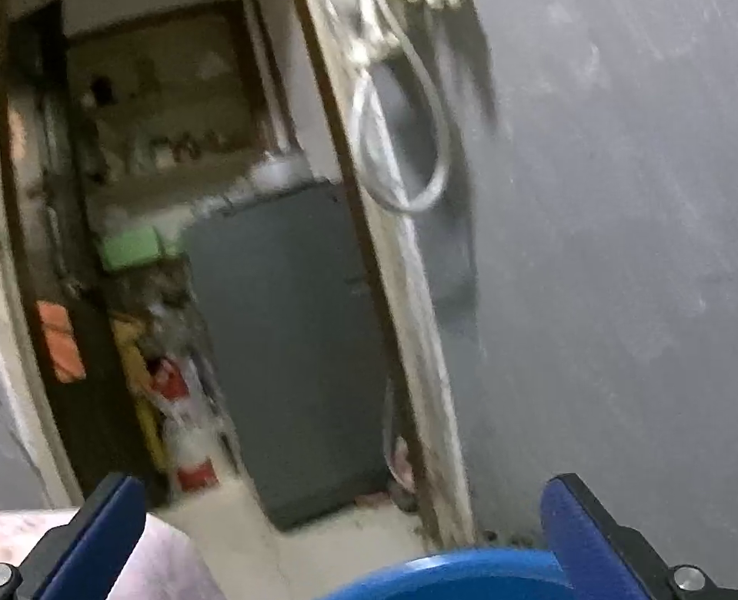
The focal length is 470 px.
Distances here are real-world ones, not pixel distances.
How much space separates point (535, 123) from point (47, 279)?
1475mm

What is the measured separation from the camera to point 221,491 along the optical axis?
147.2cm

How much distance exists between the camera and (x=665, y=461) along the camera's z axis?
0.489 meters

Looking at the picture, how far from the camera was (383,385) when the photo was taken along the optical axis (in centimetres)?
121.6

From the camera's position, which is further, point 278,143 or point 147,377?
point 278,143

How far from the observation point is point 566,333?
2.101ft

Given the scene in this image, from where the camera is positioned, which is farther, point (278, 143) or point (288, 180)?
point (278, 143)

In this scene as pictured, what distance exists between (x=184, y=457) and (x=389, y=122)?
1.299m

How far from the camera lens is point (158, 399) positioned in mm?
1503

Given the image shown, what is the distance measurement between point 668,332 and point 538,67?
367mm

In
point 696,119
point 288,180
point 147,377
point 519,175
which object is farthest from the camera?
point 147,377

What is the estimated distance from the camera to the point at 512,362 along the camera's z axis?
78.7 cm

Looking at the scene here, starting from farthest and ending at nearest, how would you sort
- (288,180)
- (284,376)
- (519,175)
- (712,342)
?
1. (288,180)
2. (284,376)
3. (519,175)
4. (712,342)

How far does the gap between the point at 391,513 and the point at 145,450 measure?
0.877m

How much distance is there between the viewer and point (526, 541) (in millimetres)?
814

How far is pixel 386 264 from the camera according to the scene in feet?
2.816

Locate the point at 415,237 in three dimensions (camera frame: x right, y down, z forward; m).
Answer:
(0.084, -0.111, 0.839)

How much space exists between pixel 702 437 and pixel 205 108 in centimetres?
210.1

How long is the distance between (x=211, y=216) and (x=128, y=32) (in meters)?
1.484

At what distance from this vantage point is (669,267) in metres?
0.447

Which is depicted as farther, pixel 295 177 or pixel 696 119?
pixel 295 177

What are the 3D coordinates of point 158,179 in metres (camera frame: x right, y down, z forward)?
(-0.893, -0.533, 1.856)

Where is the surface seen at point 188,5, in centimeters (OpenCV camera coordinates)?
(-82.0, -142.6, 182.5)
